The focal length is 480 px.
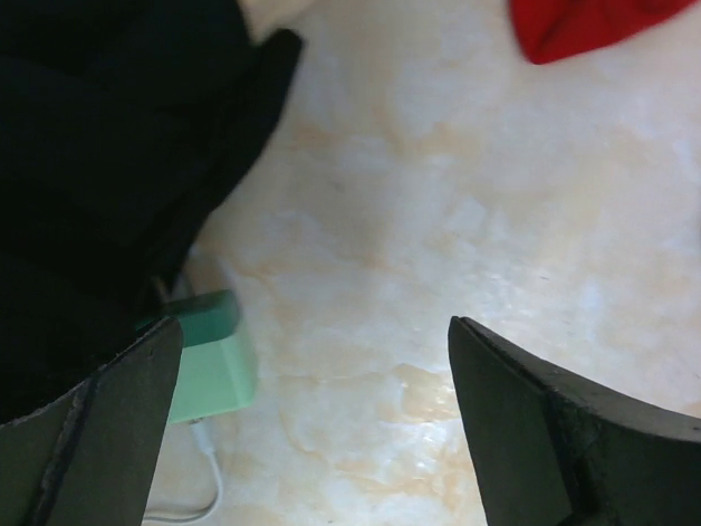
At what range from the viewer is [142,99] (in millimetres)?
149

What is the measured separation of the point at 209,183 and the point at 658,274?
0.618 ft

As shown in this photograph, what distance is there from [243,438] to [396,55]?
179mm

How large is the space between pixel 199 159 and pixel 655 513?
0.510 feet

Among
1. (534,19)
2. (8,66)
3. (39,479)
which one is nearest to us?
(39,479)

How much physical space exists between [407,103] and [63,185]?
0.128 meters

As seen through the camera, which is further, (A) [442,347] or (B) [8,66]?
(A) [442,347]

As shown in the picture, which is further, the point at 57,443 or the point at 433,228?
the point at 433,228

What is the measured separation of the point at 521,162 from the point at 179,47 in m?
0.135

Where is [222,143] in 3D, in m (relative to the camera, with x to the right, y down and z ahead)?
(-0.048, -0.044, 0.175)

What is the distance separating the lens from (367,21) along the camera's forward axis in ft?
0.604

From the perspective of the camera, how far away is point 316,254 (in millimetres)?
203

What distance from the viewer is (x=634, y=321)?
216 mm

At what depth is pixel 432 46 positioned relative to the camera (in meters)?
0.187

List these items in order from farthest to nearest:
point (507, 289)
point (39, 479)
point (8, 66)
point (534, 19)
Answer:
1. point (507, 289)
2. point (534, 19)
3. point (8, 66)
4. point (39, 479)

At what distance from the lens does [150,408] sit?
0.386 feet

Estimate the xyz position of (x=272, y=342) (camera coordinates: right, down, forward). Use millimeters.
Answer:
(-35, 35, 212)

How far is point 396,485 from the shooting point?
23.0 centimetres

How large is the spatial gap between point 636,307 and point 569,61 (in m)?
0.106

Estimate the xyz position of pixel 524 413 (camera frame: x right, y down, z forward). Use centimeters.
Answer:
(3.5, 3.0, 9.9)

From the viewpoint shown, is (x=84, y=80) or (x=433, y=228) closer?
(x=84, y=80)

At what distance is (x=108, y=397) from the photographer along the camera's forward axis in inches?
3.67

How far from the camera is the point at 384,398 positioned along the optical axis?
0.219 m
